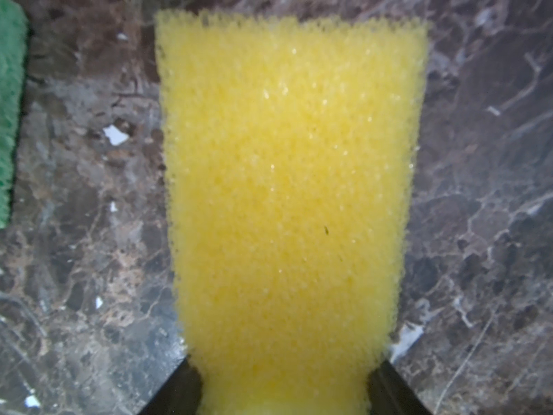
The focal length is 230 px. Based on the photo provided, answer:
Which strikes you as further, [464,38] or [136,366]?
[136,366]

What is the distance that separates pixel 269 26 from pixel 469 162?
8.4cm

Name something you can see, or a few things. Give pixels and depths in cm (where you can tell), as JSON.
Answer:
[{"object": "yellow sponge", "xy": [288, 180]}, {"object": "counter", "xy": [492, 215], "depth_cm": 8.8}]

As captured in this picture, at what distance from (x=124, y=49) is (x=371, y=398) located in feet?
0.42

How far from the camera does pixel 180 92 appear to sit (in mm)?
80

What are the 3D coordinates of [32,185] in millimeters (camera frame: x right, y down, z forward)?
(-89, -7, 87)

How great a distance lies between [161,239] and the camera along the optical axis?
0.296ft

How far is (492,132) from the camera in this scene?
8.3 centimetres

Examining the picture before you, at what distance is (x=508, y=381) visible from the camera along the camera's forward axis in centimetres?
10.0

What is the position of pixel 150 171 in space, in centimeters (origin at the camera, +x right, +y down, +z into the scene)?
(-4.6, -1.2, 8.6)

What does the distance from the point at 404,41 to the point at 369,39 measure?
0.01 m

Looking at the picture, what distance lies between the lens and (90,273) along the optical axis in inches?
3.65

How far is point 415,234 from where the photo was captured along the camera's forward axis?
89 mm

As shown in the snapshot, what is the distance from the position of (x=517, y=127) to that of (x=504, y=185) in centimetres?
2.0

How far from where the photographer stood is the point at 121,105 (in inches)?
3.25

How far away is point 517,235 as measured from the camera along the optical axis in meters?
0.09
